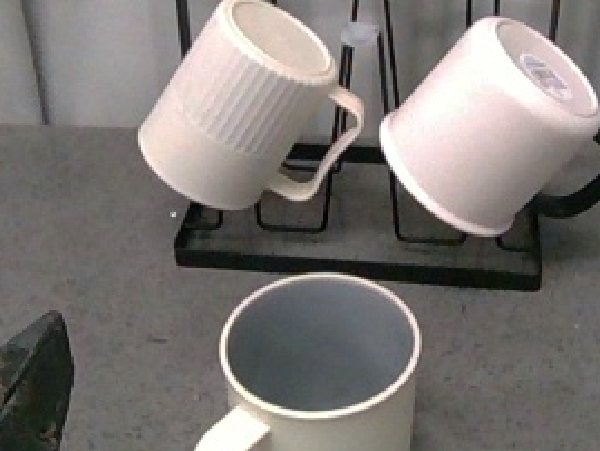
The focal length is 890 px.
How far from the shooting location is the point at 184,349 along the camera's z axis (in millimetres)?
508

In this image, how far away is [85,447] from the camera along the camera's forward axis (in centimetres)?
45.6

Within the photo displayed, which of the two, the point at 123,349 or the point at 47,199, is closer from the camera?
the point at 123,349

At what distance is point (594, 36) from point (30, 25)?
0.435m

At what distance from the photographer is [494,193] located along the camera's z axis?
1.522ft

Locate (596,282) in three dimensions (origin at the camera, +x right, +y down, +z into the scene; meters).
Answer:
(0.182, 0.035, 0.542)

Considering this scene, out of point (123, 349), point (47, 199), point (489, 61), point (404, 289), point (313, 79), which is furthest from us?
point (47, 199)

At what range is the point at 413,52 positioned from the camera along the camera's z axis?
579 millimetres

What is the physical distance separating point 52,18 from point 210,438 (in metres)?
0.429

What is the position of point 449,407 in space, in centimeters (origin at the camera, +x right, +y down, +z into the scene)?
(7.8, 9.3, 46.6)

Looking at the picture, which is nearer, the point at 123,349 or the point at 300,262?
the point at 123,349

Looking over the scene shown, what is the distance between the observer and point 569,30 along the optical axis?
0.520 metres

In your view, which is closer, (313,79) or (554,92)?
(554,92)

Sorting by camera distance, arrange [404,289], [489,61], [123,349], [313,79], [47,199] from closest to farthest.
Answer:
[489,61] → [313,79] → [123,349] → [404,289] → [47,199]

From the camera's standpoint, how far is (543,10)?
1.699ft

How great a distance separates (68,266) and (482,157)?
10.76 inches

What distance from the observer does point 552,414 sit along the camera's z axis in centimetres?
45.9

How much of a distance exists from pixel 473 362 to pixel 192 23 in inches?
10.44

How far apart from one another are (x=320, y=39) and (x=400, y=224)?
133 mm

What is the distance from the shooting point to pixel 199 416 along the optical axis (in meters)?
0.468

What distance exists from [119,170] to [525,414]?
0.344m

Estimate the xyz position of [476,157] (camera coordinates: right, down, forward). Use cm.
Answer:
(9.1, -3.5, 45.2)

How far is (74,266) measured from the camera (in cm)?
57.0
